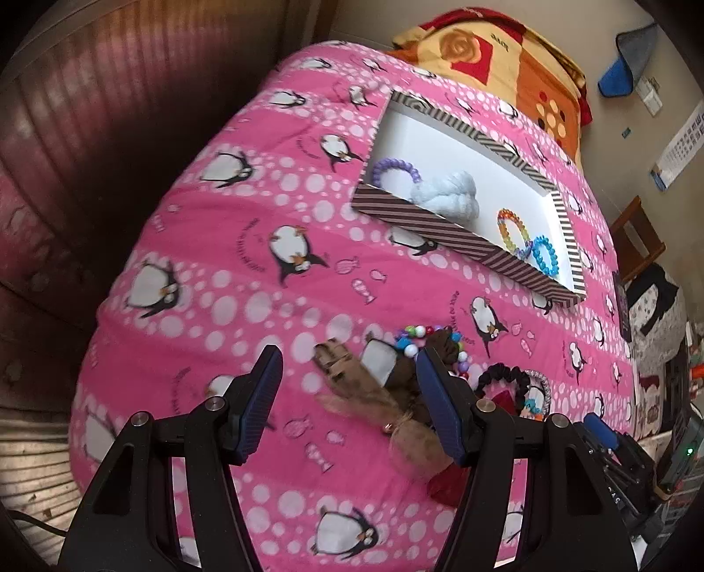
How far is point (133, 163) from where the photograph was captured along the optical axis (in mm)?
241

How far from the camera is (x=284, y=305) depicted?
0.195 m

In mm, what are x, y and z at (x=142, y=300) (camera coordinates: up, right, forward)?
(-10, -157, 164)

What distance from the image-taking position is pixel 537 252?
0.295 meters

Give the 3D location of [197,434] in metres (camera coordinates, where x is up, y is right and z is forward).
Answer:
(-0.041, -0.042, 0.059)

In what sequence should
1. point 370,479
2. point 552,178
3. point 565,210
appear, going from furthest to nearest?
point 552,178, point 565,210, point 370,479

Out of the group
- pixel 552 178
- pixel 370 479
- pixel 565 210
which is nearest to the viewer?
pixel 370 479

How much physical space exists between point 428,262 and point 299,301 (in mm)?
125

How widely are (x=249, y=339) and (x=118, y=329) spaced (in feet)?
0.361

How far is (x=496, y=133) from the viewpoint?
0.385m

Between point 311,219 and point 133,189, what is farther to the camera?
point 133,189

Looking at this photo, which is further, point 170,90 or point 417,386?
point 170,90

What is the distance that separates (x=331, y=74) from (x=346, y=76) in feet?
0.081

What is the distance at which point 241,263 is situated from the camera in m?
0.198

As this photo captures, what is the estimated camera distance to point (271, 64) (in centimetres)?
46.6

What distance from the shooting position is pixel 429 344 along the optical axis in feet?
0.646

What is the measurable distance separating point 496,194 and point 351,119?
22.1 centimetres

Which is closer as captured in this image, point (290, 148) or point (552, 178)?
point (290, 148)

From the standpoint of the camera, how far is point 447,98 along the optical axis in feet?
1.271

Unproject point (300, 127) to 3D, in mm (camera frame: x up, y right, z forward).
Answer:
(182, -55, 267)

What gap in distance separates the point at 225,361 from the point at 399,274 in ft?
0.515

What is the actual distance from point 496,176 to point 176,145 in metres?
0.502

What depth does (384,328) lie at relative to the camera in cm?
21.1
